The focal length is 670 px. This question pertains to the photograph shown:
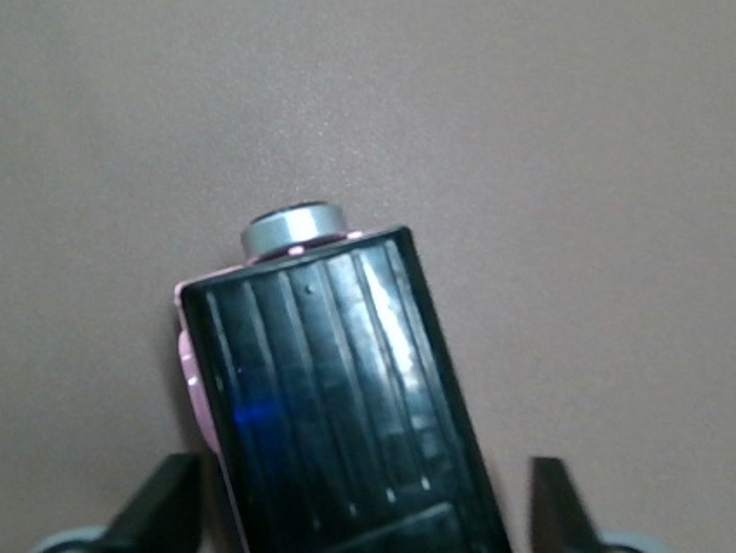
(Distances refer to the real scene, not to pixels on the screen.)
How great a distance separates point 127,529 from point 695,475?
143mm

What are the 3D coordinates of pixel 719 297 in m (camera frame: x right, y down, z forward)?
(0.103, 0.006, 0.189)

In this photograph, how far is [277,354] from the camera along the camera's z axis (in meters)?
0.132

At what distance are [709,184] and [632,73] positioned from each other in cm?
4.1

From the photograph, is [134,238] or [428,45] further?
[428,45]

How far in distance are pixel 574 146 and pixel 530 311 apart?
5.0 centimetres

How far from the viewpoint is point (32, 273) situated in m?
0.158

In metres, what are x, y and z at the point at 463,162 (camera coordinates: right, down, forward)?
(0.026, -0.031, 0.181)

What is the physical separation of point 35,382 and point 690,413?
16.6 centimetres

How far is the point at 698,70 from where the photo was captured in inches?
7.88

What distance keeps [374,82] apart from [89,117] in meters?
0.072

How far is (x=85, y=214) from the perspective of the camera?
162mm

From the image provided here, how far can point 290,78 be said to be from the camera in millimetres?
176

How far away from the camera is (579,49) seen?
193 mm

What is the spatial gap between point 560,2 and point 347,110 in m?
0.076

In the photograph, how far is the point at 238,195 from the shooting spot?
169mm

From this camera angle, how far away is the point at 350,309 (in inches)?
5.33

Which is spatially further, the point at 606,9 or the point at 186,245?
the point at 606,9

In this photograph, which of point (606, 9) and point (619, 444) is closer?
point (619, 444)

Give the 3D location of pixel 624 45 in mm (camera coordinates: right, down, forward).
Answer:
(79, -71, 196)

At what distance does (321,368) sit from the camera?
133 mm
